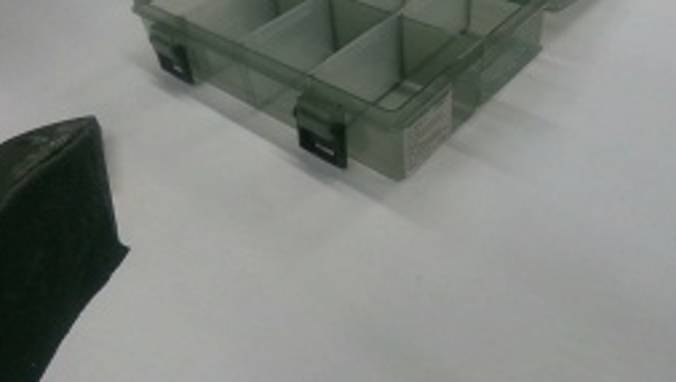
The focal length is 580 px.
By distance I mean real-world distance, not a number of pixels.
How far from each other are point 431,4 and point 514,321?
17.2cm

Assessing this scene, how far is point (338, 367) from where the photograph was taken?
0.201 m

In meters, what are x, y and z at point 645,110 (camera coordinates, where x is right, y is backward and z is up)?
(0.147, -0.270, 0.038)

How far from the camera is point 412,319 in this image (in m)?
0.210

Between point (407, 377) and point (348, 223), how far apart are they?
0.236 ft

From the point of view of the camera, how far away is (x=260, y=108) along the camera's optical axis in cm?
30.2

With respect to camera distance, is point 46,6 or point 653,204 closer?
point 653,204

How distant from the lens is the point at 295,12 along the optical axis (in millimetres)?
294

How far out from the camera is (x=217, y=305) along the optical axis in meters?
0.225

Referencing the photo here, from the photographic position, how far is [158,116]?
1.026 ft

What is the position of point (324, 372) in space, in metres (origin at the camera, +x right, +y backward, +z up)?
(-0.004, -0.200, -0.061)

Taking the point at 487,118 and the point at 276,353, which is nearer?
the point at 276,353

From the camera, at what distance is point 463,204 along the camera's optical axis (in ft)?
0.801

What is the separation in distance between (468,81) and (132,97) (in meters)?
0.190

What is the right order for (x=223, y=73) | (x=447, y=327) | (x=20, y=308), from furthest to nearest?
(x=223, y=73)
(x=447, y=327)
(x=20, y=308)

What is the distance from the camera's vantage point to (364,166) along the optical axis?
0.267 m

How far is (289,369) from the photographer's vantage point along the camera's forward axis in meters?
0.203

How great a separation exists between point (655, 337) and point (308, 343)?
0.384 ft

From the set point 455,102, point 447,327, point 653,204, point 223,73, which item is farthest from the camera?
point 223,73

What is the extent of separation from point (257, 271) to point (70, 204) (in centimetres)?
15.8

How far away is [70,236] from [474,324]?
6.17 inches

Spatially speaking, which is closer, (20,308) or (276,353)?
(20,308)

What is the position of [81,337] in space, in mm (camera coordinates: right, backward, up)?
(-95, -222, -54)
